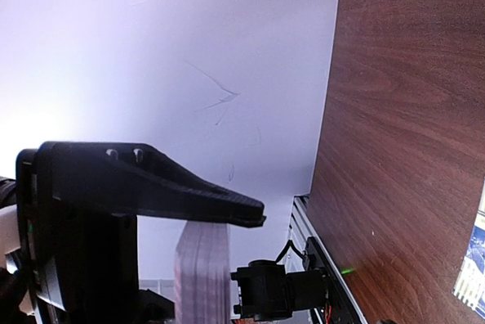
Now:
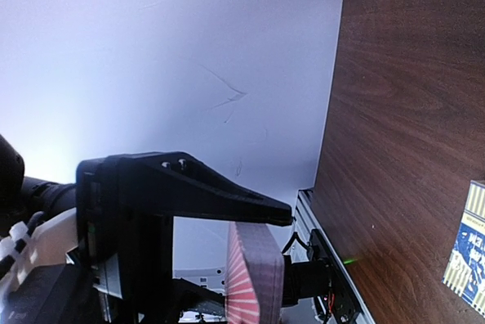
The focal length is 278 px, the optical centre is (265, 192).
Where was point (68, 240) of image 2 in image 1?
[7, 240]
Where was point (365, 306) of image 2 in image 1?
[364, 319]
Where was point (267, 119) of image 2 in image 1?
[260, 121]
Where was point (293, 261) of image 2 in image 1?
[288, 271]
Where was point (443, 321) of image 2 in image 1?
out of view
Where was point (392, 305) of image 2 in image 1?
[394, 319]
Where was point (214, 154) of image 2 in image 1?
[205, 158]
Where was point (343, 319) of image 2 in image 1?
out of view
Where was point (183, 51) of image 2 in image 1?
[172, 49]
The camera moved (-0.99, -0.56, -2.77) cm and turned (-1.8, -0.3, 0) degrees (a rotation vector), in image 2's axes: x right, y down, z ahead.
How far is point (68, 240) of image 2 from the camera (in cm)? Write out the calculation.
In image 1: (7, 240)
Lens distortion: too large to triangulate
Depth ≈ 10.7 cm
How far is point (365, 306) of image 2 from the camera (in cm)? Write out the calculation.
In image 1: (364, 319)
Lens distortion: too large to triangulate
Depth ≈ 35.0 cm
